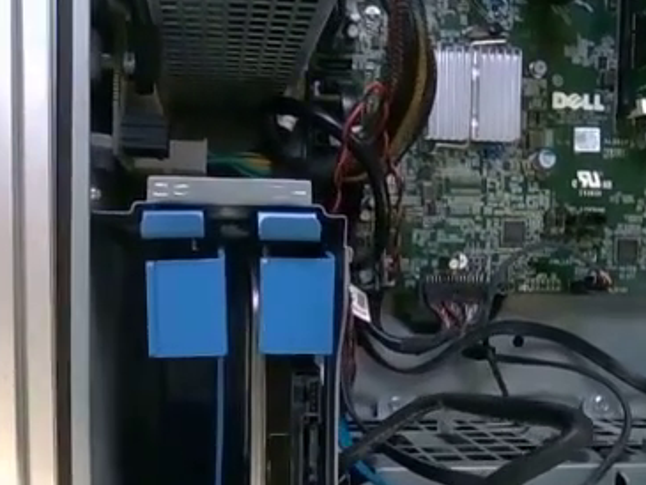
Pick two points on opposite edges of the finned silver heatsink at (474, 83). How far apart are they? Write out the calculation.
Physical size ≈ 4.3 cm
Edge pixels: (473, 143), (475, 47)
Size in the image = √((475 − 473)² + (143 − 47)²) = 96 px
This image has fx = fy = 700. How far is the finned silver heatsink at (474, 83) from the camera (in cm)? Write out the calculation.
Distance from the camera = focal length × physical size / size in the image = 700 × 4.3 / 96 = 31.4 cm
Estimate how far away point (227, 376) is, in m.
0.217
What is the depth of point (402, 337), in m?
0.329
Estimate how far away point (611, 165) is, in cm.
33.5
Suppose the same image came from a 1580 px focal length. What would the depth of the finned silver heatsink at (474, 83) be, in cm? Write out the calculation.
Distance from the camera = focal length × physical size / size in the image = 1580 × 4.3 / 96 = 70.8 cm
